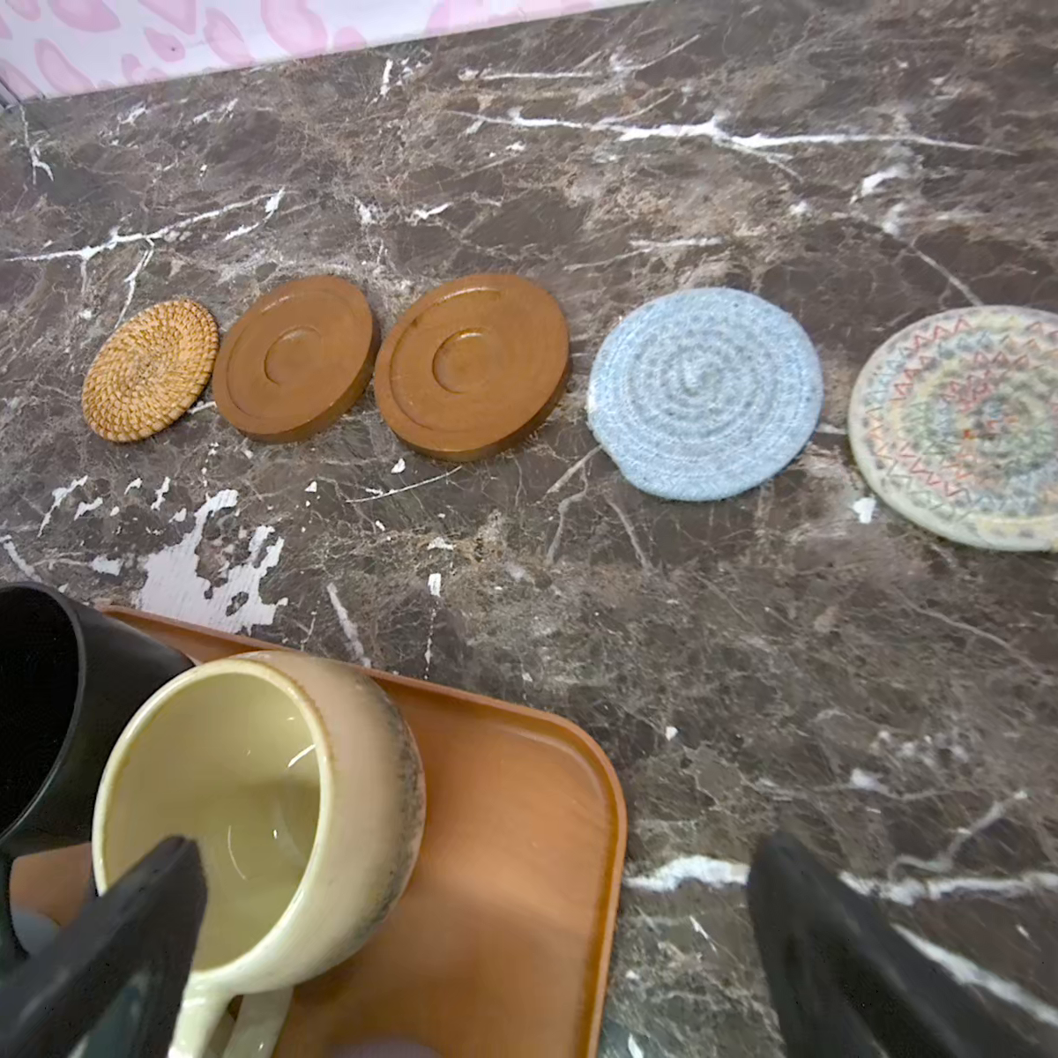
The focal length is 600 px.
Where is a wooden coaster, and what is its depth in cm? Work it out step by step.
Position in the image: (294, 361)
Opposite edges: (234, 426), (362, 292)
Apparent size = √((362 − 234)² + (426 − 292)²) = 185 px
True size ≈ 10.8 cm
Depth = focal length × true size / apparent size = 600 × 10.8 / 185 = 35.0 cm
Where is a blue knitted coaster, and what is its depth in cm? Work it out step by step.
Position in the image: (704, 395)
Opposite edges: (605, 452), (805, 332)
Apparent size = √((805 − 605)² + (452 − 332)²) = 233 px
True size ≈ 10.5 cm
Depth = focal length × true size / apparent size = 600 × 10.5 / 233 = 27.0 cm
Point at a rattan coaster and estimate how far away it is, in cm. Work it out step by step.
Position in the image: (151, 369)
Opposite edges: (92, 430), (210, 312)
Apparent size = √((210 − 92)² + (430 − 312)²) = 167 px
True size ≈ 10.7 cm
Depth = focal length × true size / apparent size = 600 × 10.7 / 167 = 38.4 cm
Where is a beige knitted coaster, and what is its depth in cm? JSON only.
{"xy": [1014, 427], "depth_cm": 23.7}
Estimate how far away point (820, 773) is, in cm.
21.8
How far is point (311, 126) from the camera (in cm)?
46.4
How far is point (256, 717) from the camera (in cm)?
21.8
